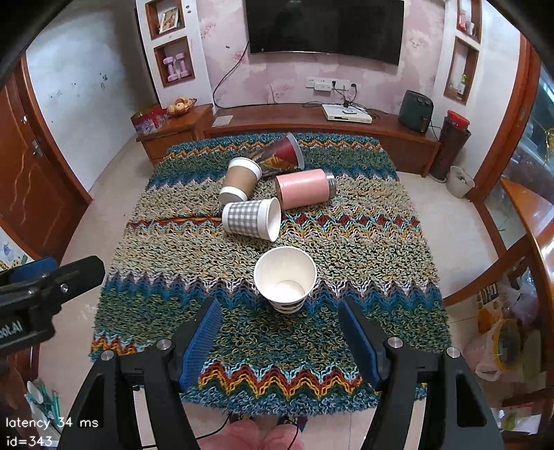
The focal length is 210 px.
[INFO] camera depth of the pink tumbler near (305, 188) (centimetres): 36.6
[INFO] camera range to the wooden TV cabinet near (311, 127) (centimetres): 122.9
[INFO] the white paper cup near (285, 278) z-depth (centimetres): 28.5
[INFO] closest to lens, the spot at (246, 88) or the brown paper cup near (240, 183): brown paper cup near (240, 183)
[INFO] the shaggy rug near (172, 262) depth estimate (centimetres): 35.6
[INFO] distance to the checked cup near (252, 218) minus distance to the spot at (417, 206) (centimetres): -95.1
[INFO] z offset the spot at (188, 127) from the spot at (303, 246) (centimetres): 75.7
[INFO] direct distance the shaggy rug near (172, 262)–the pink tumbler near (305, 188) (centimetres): 27.4
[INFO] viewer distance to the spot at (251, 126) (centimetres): 124.6
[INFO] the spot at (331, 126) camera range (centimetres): 120.3
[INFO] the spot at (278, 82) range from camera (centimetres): 127.5
